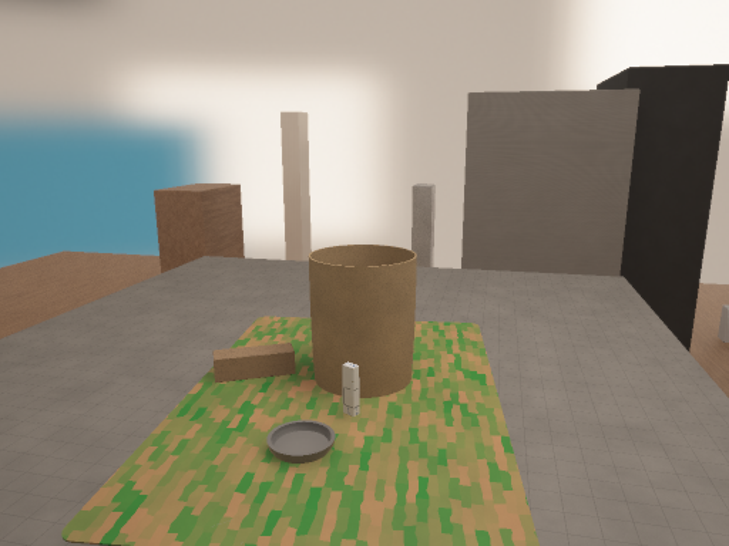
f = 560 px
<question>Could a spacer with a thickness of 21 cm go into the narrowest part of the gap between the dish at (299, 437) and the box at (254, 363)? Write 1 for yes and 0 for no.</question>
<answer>0</answer>
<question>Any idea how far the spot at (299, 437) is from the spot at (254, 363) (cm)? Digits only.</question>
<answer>17</answer>
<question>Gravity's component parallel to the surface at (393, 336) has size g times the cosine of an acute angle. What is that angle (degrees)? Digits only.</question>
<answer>1</answer>
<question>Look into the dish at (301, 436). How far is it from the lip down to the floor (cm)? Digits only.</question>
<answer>1</answer>
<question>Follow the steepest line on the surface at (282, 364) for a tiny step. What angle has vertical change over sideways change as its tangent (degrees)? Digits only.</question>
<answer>90</answer>
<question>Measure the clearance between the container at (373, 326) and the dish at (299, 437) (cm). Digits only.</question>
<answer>9</answer>
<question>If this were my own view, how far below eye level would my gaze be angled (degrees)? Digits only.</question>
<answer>14</answer>
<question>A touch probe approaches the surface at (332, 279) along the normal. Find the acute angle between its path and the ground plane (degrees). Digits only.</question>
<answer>0</answer>
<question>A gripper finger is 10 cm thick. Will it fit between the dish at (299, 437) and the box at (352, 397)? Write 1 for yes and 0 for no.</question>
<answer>0</answer>
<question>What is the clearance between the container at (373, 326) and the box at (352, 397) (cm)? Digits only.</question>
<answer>3</answer>
